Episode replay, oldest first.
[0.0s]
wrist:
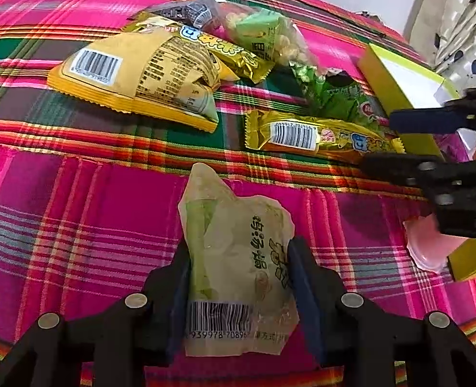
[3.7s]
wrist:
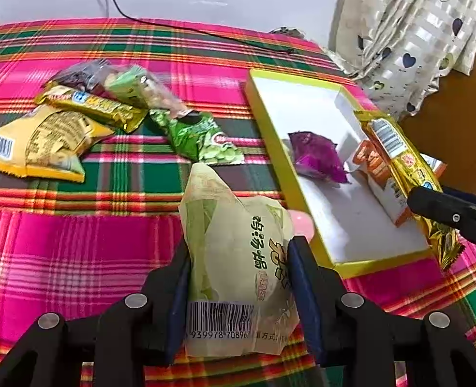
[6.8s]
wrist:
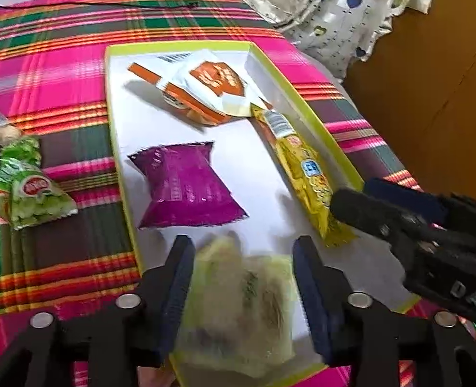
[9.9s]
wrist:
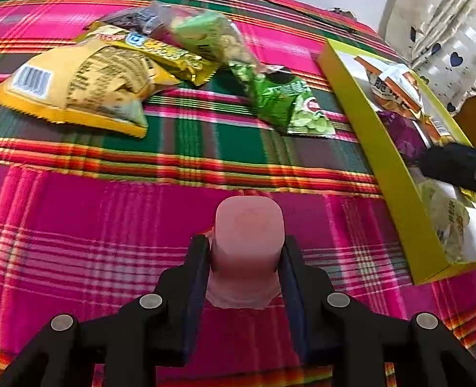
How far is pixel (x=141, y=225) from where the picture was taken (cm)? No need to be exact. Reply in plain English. Judging by eye, pixel (x=141, y=225) is 15 centimeters from the camera.
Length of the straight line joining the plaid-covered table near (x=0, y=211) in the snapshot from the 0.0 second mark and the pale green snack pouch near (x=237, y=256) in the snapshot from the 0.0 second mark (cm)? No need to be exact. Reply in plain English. A straight line from the plaid-covered table near (x=0, y=211) in the snapshot from the 0.0 second mark to the pale green snack pouch near (x=237, y=256) in the snapshot from the 0.0 second mark would be 12 centimeters long.
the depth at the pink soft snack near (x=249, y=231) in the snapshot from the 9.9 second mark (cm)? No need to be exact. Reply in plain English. The camera is separated from the pink soft snack near (x=249, y=231) in the snapshot from the 9.9 second mark by 10 centimeters.
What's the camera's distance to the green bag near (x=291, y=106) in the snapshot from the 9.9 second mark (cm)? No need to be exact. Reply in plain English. Along the camera's viewing axis, the green bag near (x=291, y=106) in the snapshot from the 9.9 second mark is 21 centimeters out.
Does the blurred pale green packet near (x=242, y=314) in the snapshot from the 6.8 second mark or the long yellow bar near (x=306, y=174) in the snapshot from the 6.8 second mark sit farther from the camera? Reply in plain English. Between the blurred pale green packet near (x=242, y=314) in the snapshot from the 6.8 second mark and the long yellow bar near (x=306, y=174) in the snapshot from the 6.8 second mark, the more distant from the lens is the long yellow bar.
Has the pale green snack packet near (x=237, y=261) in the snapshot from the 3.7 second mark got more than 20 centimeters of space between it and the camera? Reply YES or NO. NO
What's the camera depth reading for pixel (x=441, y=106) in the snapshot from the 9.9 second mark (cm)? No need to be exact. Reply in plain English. In camera coordinates, pixel (x=441, y=106) in the snapshot from the 9.9 second mark has a depth of 30 centimeters.
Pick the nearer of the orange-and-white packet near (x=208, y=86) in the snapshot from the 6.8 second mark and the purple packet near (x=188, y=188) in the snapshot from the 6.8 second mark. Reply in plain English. Comparing the orange-and-white packet near (x=208, y=86) in the snapshot from the 6.8 second mark and the purple packet near (x=188, y=188) in the snapshot from the 6.8 second mark, the smaller distance from the camera belongs to the purple packet.
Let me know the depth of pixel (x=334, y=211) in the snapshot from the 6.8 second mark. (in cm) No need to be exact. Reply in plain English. The distance from the camera to pixel (x=334, y=211) in the snapshot from the 6.8 second mark is 16 centimeters.
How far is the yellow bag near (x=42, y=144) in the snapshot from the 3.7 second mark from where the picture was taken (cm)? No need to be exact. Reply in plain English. The z-distance from the camera to the yellow bag near (x=42, y=144) in the snapshot from the 3.7 second mark is 18 centimeters.
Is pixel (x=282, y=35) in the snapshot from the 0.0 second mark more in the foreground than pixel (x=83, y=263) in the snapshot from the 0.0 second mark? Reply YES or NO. NO
